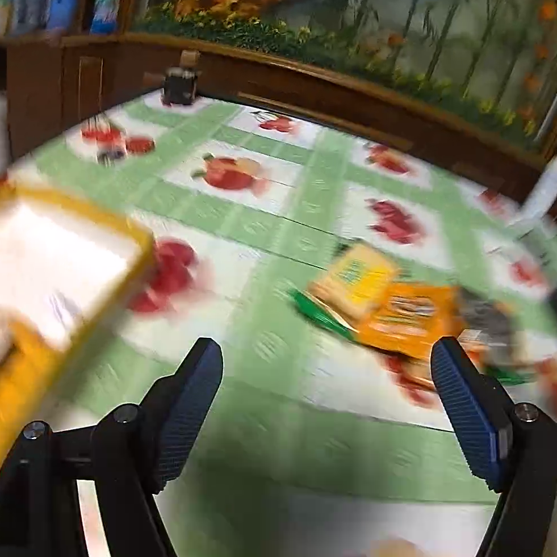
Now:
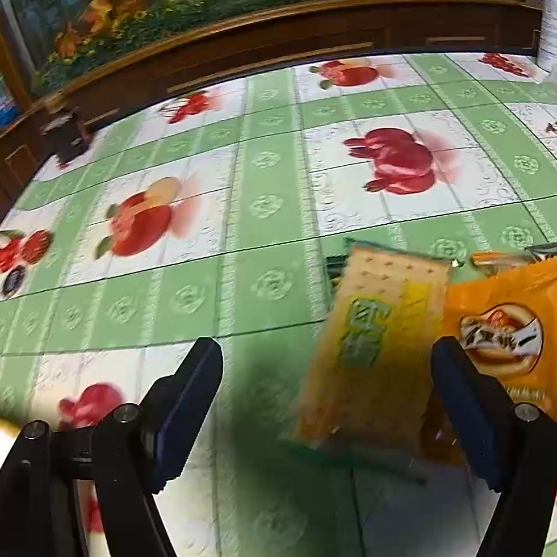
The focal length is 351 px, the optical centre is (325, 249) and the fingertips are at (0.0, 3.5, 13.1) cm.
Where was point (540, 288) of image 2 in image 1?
[444, 294]
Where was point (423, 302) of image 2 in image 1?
[383, 274]
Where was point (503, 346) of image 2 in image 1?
[413, 308]
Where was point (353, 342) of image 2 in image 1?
[346, 272]
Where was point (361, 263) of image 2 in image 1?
[360, 248]
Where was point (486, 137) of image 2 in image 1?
[449, 236]
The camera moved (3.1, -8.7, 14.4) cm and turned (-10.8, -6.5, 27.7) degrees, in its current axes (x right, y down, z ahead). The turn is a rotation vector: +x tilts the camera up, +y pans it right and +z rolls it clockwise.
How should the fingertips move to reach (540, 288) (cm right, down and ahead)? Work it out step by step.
In image 1: (444, 294)
Lens distortion: significant, but it mostly cancels in the depth
Without the rotation = (444, 294) rotated by (10.8, 6.5, -27.7) degrees = (482, 157)
Parallax in y = 157 - 288 = -131 px
Pixels from centre = 157 - 249 = -92 px
Depth = (focal length · move down - pixels from centre · move ahead) / parallax = (351 · (-8.7) - (-92) · 14.4) / (-131) = (-3053.7 - (-1324.8)) / (-131) = -1728.9 / (-131) = 13.2 cm
Right of the camera ≈ 9.4 cm
Down from the camera ≈ 1.7 cm
From the fingertips = (right, down, depth) - fingertips = (9.4, 1.7, 13.2) - (0.0, 3.5, 13.1) = (9.4, -1.8, 0.1) cm
Would the fingertips close on that exact spot? no
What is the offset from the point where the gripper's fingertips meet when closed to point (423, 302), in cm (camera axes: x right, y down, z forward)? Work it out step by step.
In image 1: (383, 274)
Lens distortion: small
Without the rotation = (383, 274) rotated by (10.8, 6.5, -27.7) degrees = (414, 169)
Parallax in y = 169 - 302 = -133 px
Pixels from centre = 169 - 249 = -80 px
Depth = (focal length · move down - pixels from centre · move ahead) / parallax = (351 · (-8.7) - (-80) · 14.4) / (-133) = (-3053.7 - (-1152)) / (-133) = -1901.7 / (-133) = 14.3 cm
Right of the camera ≈ 4.1 cm
Down from the camera ≈ 2.3 cm
From the fingertips = (right, down, depth) - fingertips = (4.1, 2.3, 14.3) - (0.0, 3.5, 13.1) = (4.1, -1.2, 1.2) cm
Would the fingertips close on that exact spot? maybe
